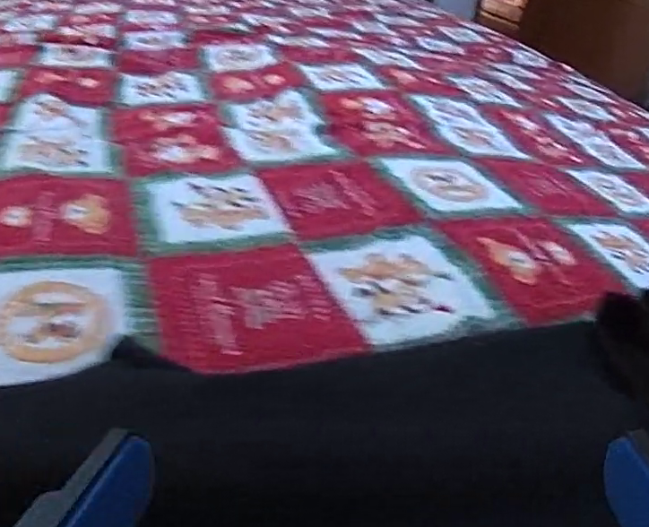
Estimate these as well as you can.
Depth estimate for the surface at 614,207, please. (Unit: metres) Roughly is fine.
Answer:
0.42 m
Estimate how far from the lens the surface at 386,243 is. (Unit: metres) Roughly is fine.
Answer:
0.31 m
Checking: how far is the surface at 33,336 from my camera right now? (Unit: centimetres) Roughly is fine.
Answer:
20 cm
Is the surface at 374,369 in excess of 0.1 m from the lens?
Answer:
yep
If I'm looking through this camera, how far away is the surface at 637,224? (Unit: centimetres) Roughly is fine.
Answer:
39 cm
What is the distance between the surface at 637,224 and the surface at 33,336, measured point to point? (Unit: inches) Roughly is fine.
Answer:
17 in
